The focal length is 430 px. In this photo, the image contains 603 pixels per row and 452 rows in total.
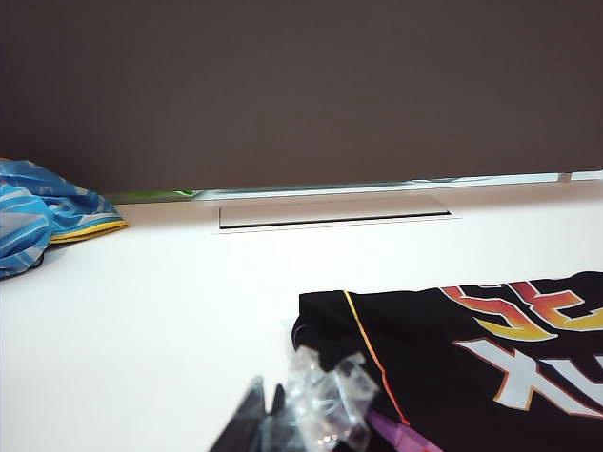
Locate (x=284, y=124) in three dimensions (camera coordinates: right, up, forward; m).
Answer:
(-0.029, 0.171, 0.727)

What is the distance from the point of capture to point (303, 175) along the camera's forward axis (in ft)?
2.564

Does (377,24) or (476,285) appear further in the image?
(377,24)

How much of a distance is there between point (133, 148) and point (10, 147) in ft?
0.597

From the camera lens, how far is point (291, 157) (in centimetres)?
76.0

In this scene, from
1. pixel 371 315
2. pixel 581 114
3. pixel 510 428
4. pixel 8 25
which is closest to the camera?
pixel 510 428

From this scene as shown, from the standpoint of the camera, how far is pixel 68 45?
626 mm

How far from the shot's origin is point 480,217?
2.306 feet

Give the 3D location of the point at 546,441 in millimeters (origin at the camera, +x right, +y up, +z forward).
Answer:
(156, -137, 272)

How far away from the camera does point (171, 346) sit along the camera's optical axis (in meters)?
0.403

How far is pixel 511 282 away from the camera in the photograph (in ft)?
1.663

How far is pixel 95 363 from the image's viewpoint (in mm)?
383

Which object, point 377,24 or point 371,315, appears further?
point 377,24

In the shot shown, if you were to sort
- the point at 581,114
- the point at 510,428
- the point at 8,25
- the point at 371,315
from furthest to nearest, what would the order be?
the point at 581,114, the point at 8,25, the point at 371,315, the point at 510,428

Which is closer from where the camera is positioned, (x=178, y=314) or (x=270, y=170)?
(x=178, y=314)

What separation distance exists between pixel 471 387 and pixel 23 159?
0.720m

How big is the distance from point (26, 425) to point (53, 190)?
42.0 cm

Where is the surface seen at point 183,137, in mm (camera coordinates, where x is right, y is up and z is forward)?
(-194, 145, 715)

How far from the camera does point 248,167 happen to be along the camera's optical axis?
2.493 feet

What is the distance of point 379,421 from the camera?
0.906 feet

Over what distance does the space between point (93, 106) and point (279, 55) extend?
29.5 cm

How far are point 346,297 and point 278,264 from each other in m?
0.157

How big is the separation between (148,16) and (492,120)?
59.6 centimetres
